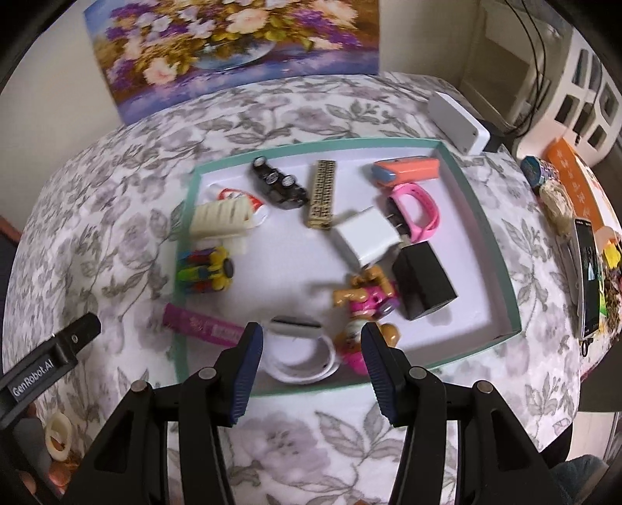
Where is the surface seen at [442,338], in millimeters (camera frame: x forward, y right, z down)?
(173, 112, 60)

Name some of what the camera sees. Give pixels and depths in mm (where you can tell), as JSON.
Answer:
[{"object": "pink band", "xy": [418, 209]}, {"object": "black toy car", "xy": [278, 184], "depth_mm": 206}, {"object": "white wristband", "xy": [299, 361], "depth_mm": 177}, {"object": "black charger block", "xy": [421, 281], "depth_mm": 153}, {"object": "white charger cube", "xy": [367, 237], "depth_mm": 182}, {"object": "gold patterned bar", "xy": [322, 194], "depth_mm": 216}]

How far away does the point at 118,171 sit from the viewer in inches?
11.51

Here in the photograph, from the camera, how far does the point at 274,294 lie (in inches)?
7.79

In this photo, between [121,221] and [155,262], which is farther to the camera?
[121,221]

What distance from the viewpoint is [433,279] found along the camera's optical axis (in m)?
0.153

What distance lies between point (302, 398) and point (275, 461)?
63 millimetres

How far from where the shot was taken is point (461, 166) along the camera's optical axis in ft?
0.809

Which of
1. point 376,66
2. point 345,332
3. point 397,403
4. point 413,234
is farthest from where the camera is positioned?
point 376,66

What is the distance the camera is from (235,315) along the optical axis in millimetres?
193

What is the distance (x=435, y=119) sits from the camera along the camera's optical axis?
0.905 feet

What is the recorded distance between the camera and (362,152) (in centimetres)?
24.1

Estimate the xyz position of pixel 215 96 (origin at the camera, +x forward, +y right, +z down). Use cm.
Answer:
(34.9, -18.2, -33.1)

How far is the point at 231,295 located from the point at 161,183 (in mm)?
205

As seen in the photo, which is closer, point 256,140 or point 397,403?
point 397,403

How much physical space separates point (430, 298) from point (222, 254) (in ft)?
0.523

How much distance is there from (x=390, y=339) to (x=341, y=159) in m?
0.197

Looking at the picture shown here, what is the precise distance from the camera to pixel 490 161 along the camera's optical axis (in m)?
0.251
